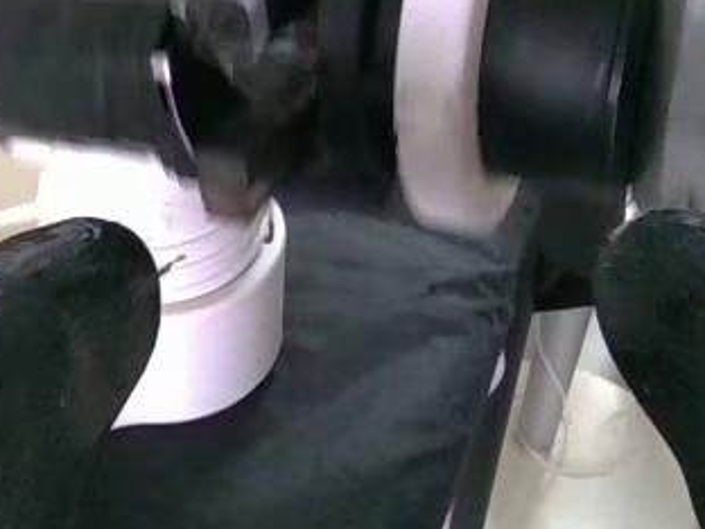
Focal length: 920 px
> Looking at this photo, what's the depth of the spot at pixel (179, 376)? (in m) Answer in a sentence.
The spot at pixel (179, 376) sits 0.234 m from the camera.
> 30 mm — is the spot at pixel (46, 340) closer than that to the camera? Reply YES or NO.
NO.
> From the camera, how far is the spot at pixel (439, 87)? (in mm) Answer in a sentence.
The depth of the spot at pixel (439, 87) is 112 mm.
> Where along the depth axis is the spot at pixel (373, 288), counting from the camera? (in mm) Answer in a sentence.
The spot at pixel (373, 288) has a depth from the camera of 300 mm.
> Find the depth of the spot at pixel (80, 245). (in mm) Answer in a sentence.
The estimated depth of the spot at pixel (80, 245) from the camera is 87 mm.
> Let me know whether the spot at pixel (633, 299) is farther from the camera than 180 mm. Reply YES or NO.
NO.
